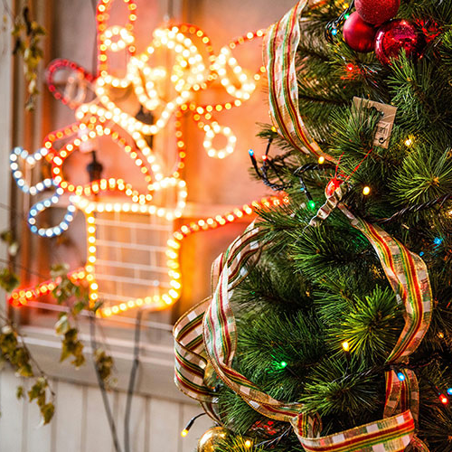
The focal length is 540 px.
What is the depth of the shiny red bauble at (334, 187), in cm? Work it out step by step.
Opposite edges: (339, 178), (326, 197)
Real size ≈ 2.6 cm
Size in the image = sqrt((339 - 326)^2 + (197 - 178)^2) = 23 px
Depth = focal length * real size / size in the image = 540 * 2.6 / 23 = 61.0 cm
